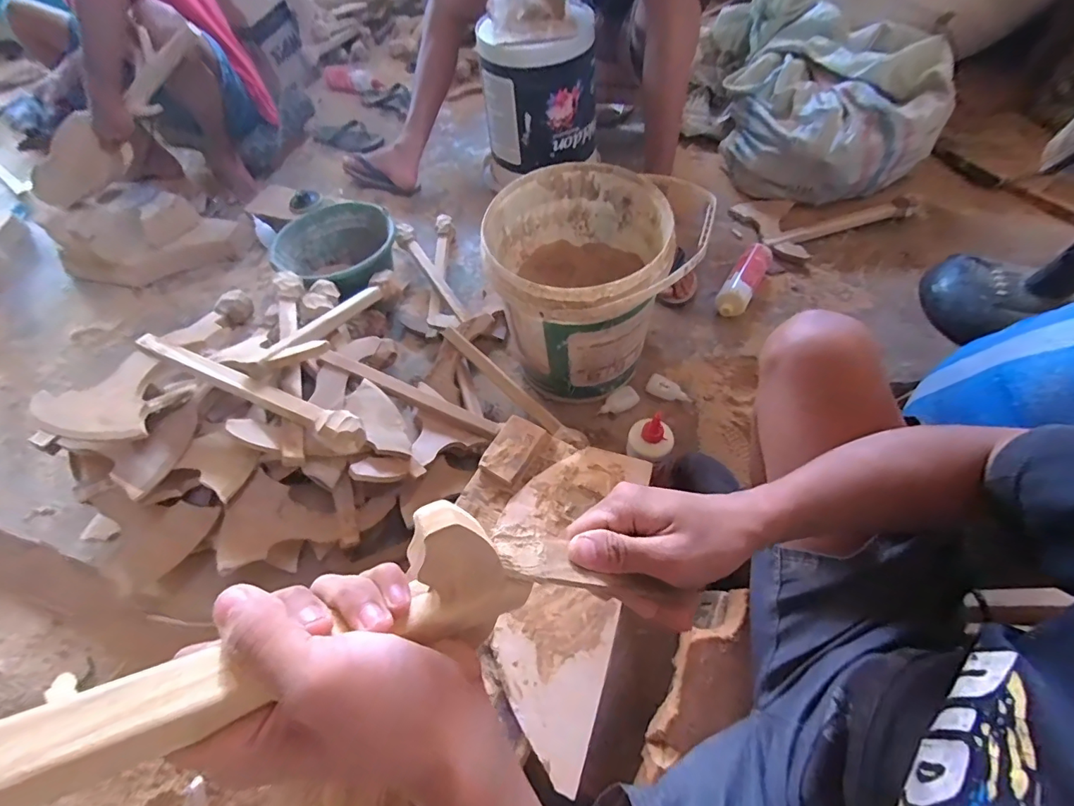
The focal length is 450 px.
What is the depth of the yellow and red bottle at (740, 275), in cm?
102.0
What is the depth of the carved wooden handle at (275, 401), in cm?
65.1
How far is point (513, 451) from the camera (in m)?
0.646
